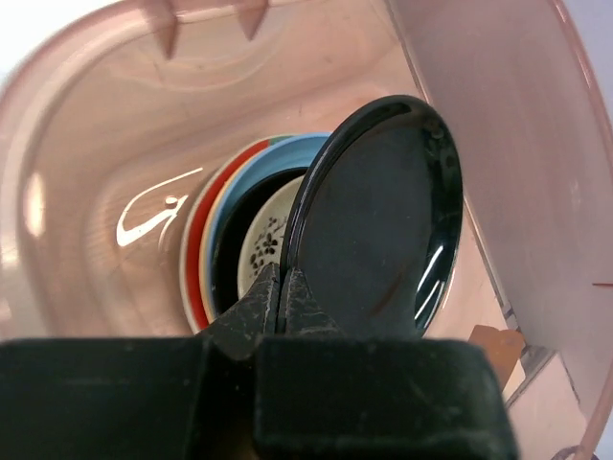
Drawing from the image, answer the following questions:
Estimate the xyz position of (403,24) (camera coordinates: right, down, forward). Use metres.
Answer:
(0.120, -0.240, 0.427)

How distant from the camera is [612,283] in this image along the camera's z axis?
0.391 m

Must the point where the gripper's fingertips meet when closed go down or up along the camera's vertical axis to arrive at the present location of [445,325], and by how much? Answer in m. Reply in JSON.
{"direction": "down", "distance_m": 0.086}

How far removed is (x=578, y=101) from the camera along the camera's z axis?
0.313 metres

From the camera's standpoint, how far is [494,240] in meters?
0.465

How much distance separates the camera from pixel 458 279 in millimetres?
436

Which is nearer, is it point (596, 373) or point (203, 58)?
point (203, 58)

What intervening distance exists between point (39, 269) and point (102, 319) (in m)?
0.051

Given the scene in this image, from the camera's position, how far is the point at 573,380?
0.511m

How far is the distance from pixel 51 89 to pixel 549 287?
54.4 cm

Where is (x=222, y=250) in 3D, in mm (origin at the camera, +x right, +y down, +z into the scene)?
(-48, 11, 238)

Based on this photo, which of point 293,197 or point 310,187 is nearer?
point 310,187

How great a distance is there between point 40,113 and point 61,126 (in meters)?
0.014

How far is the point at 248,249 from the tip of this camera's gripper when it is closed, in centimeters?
9.6

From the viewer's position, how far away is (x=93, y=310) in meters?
0.254

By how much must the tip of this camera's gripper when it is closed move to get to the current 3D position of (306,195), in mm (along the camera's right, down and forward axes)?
(8, -32, 1)

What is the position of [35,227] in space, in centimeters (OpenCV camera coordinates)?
(-17.1, -0.4, 24.2)

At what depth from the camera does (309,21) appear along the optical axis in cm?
36.6

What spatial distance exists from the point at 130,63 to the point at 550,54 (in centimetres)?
33.9

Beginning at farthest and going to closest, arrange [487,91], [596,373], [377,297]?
[596,373], [487,91], [377,297]

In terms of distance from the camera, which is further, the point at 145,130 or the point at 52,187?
the point at 145,130

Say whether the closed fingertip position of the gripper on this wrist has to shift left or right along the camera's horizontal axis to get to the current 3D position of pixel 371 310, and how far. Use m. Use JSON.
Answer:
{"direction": "right", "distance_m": 0.042}

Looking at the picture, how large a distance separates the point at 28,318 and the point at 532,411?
0.553 meters

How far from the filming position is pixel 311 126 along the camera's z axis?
354 millimetres

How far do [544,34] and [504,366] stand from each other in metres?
0.282

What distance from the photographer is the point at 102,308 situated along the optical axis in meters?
0.257

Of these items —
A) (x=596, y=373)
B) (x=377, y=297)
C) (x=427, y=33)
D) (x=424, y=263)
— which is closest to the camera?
(x=377, y=297)
